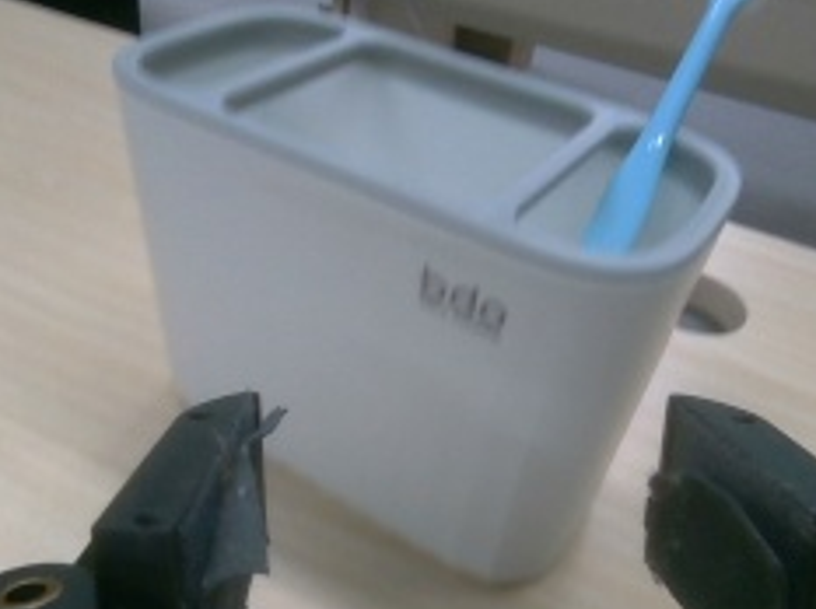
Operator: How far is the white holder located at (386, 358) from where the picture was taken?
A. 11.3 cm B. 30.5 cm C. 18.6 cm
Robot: C. 18.6 cm
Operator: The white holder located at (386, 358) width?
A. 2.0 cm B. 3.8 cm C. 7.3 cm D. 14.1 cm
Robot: D. 14.1 cm
